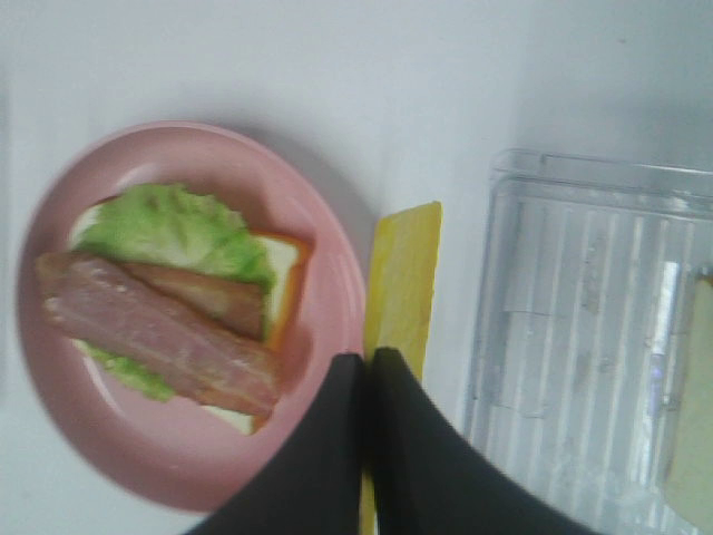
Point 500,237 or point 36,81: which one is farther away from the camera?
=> Point 36,81
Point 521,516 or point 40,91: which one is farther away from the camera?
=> Point 40,91
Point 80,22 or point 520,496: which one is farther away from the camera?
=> Point 80,22
